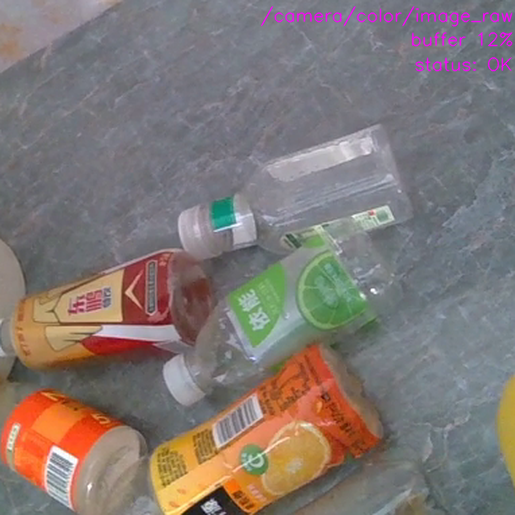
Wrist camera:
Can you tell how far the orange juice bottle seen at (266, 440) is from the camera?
0.286 metres
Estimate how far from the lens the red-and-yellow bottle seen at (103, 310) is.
0.359 metres
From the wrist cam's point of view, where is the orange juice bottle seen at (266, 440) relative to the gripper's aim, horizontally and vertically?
Right 0.016 metres, down 0.170 metres
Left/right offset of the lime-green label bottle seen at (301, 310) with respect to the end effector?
Right 0.038 metres
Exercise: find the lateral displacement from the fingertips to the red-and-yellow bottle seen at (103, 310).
Left 0.091 metres
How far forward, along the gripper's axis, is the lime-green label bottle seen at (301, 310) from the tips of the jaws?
0.185 metres
